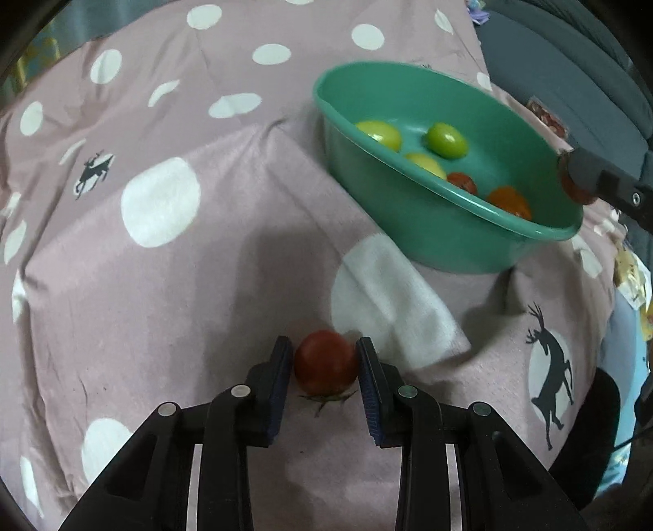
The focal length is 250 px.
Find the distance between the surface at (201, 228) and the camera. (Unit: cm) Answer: About 15.9 cm
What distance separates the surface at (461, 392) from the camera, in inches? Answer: About 3.4 in
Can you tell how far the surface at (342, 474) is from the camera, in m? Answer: About 0.095 m
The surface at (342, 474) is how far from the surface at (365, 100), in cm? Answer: About 26.6 cm
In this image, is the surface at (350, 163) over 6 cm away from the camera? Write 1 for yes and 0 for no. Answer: 1
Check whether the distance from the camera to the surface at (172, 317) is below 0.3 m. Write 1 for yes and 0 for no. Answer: 1
